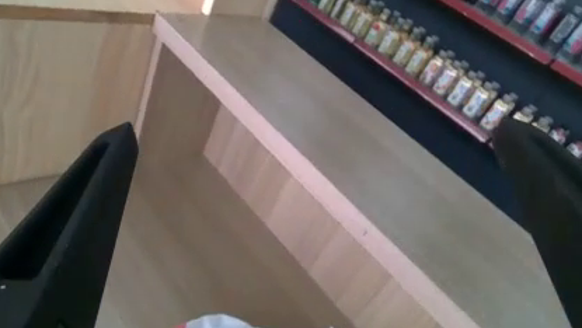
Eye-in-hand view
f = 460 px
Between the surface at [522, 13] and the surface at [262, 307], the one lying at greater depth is the surface at [522, 13].
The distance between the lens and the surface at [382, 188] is 42 centimeters.
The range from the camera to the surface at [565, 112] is 175 centimeters.
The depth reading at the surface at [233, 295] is 57 centimeters.
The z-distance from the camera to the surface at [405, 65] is 201 centimeters.
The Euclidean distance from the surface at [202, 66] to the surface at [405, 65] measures 167 centimeters.
